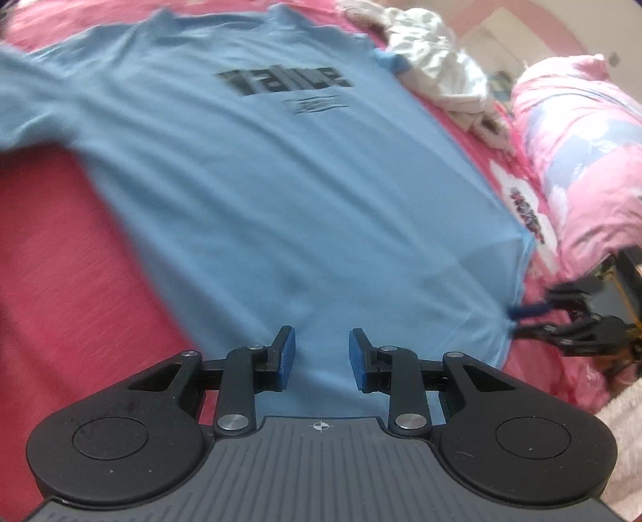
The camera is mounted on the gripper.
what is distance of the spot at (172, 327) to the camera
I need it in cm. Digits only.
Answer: 14.5
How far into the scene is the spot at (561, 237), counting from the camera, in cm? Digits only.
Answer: 53.0
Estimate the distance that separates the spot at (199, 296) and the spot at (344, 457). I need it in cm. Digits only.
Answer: 12.9
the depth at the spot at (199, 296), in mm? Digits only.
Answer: 156
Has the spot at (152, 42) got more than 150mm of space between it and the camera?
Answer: Yes.
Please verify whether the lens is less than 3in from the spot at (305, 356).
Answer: No.
